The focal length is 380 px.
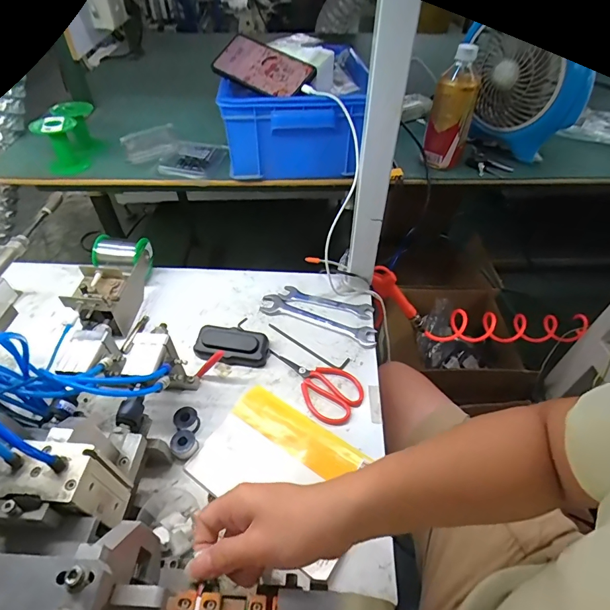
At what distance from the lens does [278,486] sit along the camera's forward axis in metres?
0.29

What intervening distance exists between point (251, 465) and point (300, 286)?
308 millimetres

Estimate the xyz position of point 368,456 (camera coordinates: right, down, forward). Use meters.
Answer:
(0.079, 0.188, 0.476)

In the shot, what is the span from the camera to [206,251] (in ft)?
5.59

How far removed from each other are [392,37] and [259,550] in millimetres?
479

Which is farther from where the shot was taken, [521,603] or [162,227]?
[162,227]

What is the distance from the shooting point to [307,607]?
0.27 m

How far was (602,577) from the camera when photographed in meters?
0.23

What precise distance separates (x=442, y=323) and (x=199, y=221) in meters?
1.05

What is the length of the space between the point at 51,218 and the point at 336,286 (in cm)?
166.5

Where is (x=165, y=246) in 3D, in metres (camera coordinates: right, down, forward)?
(-0.619, -0.259, 1.703)

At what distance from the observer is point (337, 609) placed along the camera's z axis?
10.90 inches

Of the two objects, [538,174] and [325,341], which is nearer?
[325,341]

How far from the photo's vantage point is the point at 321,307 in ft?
2.11

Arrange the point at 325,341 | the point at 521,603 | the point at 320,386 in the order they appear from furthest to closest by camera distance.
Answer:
the point at 325,341
the point at 320,386
the point at 521,603

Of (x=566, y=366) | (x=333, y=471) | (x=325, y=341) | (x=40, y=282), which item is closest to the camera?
(x=333, y=471)

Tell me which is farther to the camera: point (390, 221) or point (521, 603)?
point (390, 221)

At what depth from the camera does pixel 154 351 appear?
45.8 cm

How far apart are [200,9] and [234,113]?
1372 millimetres

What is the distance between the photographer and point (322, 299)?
65.2 cm

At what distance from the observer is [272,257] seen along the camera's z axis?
5.606 feet

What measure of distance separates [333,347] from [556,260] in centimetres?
137.0

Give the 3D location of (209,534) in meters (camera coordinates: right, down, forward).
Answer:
(-0.076, 0.183, 0.306)
